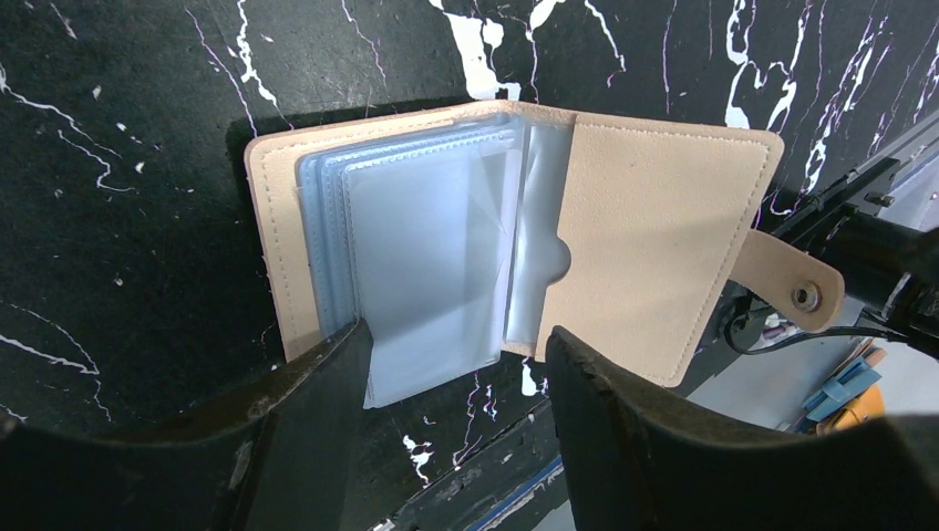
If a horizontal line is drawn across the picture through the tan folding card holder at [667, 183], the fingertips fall below it.
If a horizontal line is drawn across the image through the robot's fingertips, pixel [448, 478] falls below it.
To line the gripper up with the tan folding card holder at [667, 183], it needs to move 0.064 metres right.
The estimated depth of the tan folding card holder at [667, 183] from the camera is 0.143 metres.
